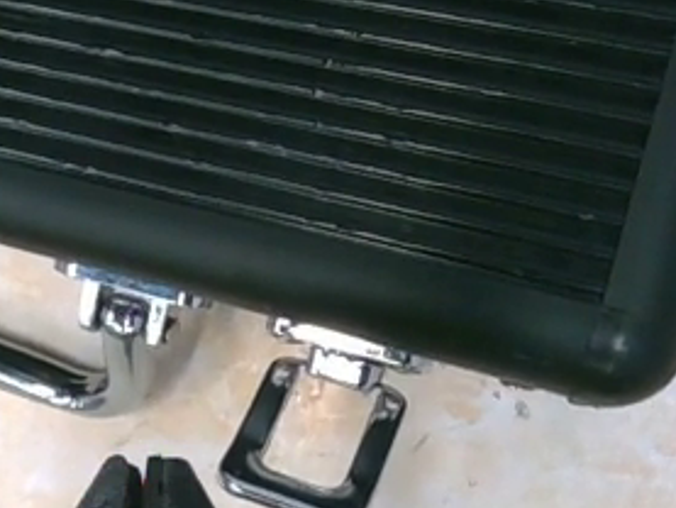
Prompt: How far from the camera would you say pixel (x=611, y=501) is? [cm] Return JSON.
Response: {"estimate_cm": 22.2}

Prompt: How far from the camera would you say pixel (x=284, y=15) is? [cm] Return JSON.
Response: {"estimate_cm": 17.3}

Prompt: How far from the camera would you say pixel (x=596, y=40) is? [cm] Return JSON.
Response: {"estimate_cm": 16.7}

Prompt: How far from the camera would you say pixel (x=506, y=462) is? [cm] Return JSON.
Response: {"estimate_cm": 22.5}

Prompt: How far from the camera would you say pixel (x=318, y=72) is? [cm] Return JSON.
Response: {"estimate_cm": 17.1}

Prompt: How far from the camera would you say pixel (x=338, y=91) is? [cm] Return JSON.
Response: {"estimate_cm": 17.1}

